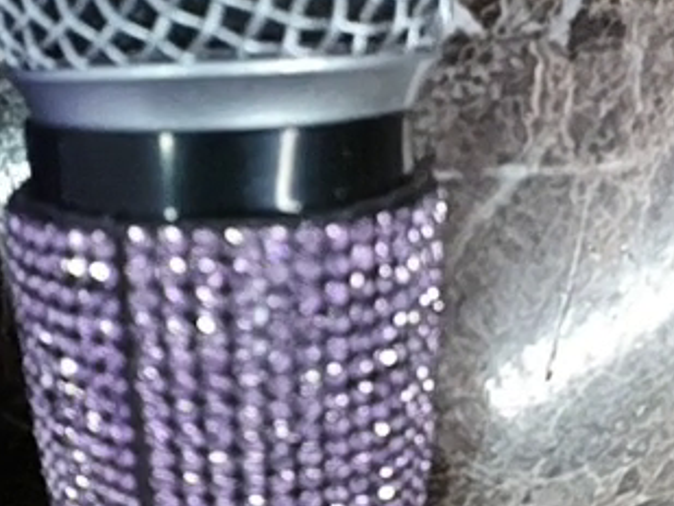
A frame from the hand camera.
Please report the distance between the lens and the surface at <461, 345>. Use millimetres. Tell me briefly.
The surface at <461, 345> sits about 101mm away.

please estimate depth for the surface at <463, 393>
Use millimetres. Tell me briefly.
Approximately 103mm.

Does the surface at <531, 450> appear closer to the camera than the surface at <308, 101> in this picture?
no

Estimate the distance that separates the surface at <463, 393> and the surface at <531, 450>. Use millimetres. Tell me briefly.
Roughly 15mm in a straight line.

